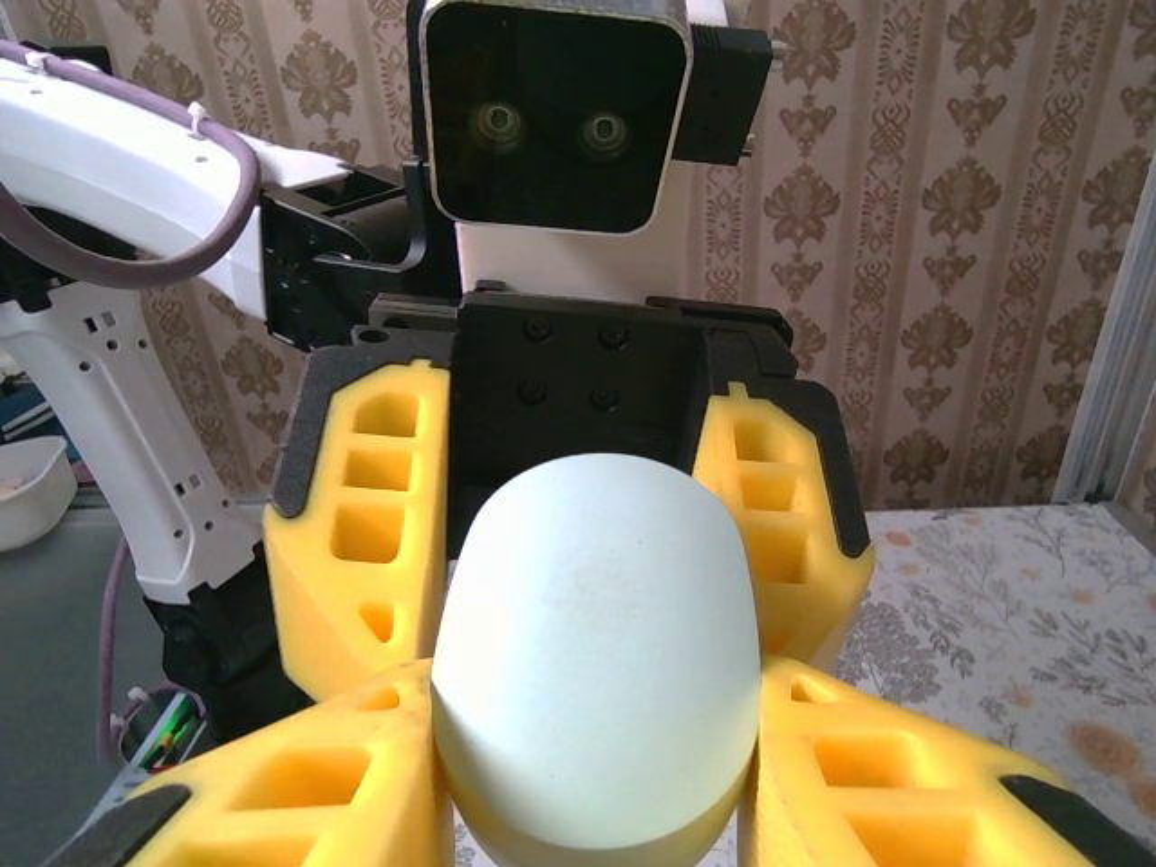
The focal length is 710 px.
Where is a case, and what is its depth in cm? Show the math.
Position in the image: (596, 598)
Opposite edges: (434, 660), (759, 660)
Size in pixels = 759 - 434 = 325 px
Actual size ≈ 3.9 cm
Depth = focal length * actual size / size in pixels = 710 * 3.9 / 325 = 8.5 cm
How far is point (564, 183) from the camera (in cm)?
12.6
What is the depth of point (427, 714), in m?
0.08
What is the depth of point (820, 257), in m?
0.67
